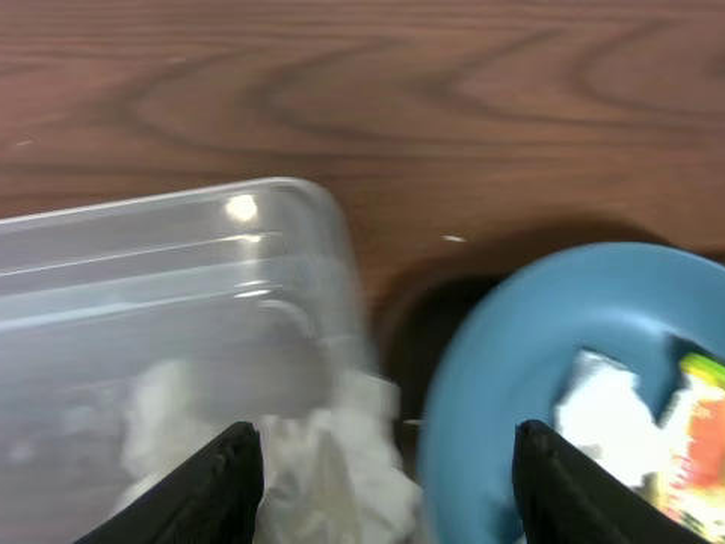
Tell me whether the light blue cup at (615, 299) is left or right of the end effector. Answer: Right
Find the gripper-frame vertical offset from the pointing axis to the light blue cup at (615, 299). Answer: Down by 52 mm
